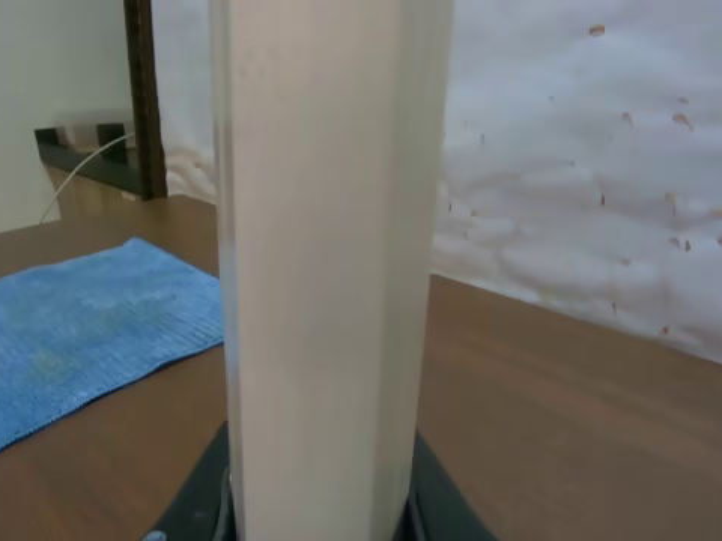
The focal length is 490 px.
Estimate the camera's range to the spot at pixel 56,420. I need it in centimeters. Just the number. 32.0
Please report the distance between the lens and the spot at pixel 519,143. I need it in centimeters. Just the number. 47.6
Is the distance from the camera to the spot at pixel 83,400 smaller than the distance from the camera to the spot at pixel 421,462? no
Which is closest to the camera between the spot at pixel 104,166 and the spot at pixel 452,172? spot at pixel 452,172
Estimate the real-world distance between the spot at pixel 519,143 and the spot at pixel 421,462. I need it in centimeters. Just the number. 44.1
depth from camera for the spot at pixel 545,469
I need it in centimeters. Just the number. 30.2
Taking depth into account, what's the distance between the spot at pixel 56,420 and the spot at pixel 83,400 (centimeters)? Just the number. 2.2
